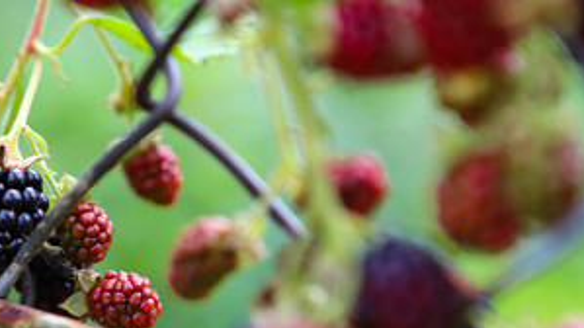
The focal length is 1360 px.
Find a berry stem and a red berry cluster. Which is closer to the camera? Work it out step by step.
Berry stem: at (24, 110), depth ≈ 31.0 cm
Red berry cluster: at (512, 190), depth ≈ 19.0 cm
Compare the depths: 19.0 < 31.0
Answer: red berry cluster
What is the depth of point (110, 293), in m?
0.294
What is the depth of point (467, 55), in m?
0.192
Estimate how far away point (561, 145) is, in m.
0.187
